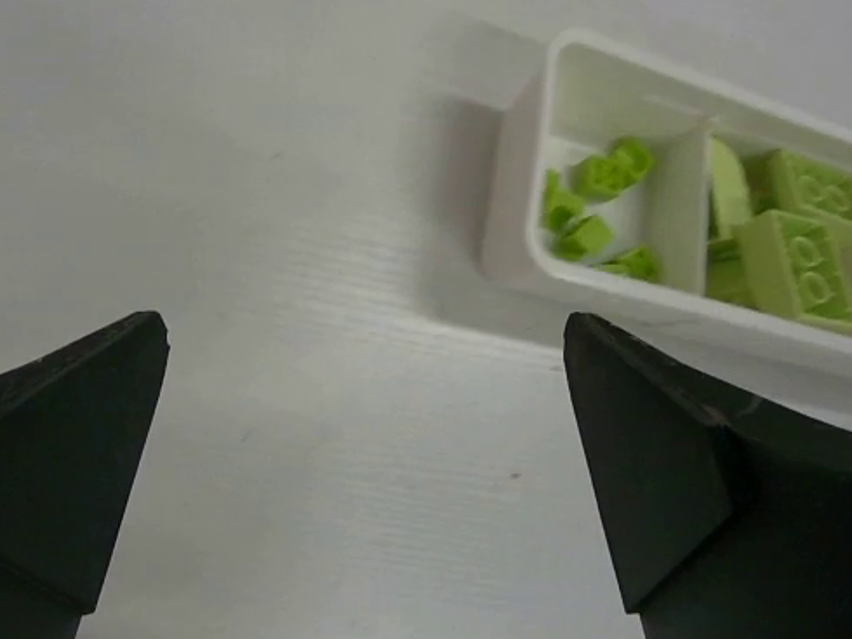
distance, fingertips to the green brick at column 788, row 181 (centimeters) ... 23.2
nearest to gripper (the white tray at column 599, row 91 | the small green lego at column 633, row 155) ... white tray
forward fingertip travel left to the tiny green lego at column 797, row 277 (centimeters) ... 8.3
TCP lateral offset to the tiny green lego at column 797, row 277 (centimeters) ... right: 16.7
